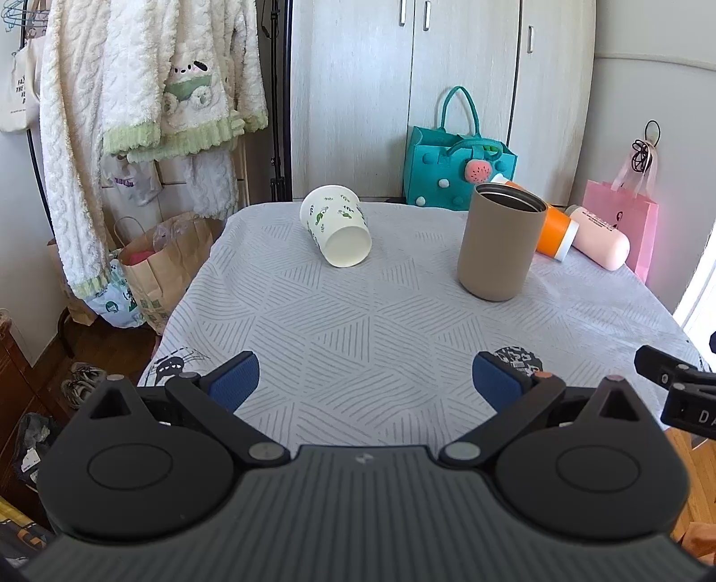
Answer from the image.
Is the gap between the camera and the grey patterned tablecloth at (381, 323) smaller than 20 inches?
yes
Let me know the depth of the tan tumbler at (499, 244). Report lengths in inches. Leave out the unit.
10.9
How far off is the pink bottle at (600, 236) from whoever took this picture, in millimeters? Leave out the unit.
380
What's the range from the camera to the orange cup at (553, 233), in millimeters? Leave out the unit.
375
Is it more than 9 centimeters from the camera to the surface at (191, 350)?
yes
